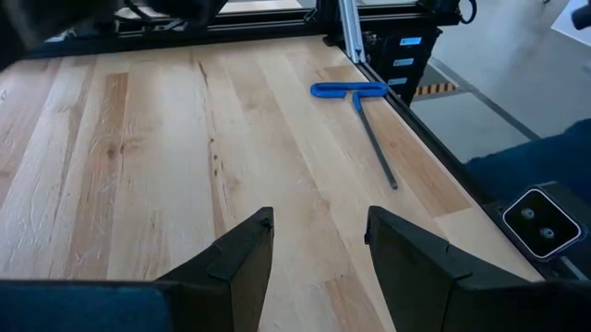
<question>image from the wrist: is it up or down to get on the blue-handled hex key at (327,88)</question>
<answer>Up, in its own frame.</answer>
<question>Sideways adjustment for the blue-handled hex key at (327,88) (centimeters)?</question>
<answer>Best guess: 2.8 cm to the right.</answer>
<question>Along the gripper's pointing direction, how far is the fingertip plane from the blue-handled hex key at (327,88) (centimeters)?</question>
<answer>Estimated 31.0 cm.</answer>
